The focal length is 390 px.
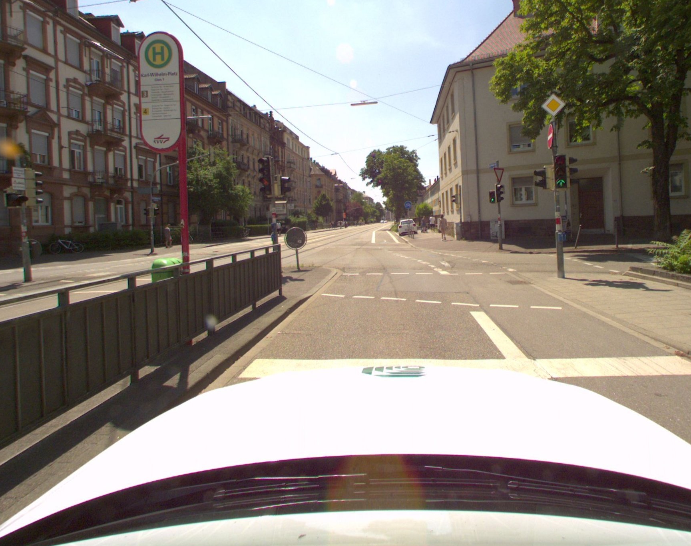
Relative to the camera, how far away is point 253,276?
6552mm

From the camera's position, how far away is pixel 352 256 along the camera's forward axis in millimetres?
16438

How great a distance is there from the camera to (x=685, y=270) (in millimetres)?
7402

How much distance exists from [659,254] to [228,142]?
51.4 metres

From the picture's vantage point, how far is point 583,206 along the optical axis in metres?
19.6

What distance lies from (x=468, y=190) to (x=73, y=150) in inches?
1067

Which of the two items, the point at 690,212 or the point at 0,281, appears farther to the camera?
the point at 690,212

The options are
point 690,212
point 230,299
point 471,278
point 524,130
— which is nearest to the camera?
point 230,299

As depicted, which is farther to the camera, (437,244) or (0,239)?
(0,239)

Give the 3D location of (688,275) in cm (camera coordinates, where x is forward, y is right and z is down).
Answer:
(713, 688, 8)

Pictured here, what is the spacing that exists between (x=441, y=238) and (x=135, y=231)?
21.7 m

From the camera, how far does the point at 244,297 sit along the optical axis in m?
6.34

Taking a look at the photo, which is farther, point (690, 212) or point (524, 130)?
point (690, 212)

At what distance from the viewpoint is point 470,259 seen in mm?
13843

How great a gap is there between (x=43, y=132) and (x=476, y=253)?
27398mm

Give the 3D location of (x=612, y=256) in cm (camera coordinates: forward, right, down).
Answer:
(1223, 906, -50)

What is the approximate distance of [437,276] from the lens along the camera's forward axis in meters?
10.3

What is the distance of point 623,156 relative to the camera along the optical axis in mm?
17509

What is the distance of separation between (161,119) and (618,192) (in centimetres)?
2099

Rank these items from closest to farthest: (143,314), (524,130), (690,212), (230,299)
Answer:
(143,314), (230,299), (524,130), (690,212)

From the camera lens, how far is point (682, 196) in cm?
1625

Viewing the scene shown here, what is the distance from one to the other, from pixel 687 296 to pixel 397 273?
21.1 feet

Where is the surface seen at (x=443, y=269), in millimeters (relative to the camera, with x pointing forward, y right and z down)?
(11886, 3073, -119)
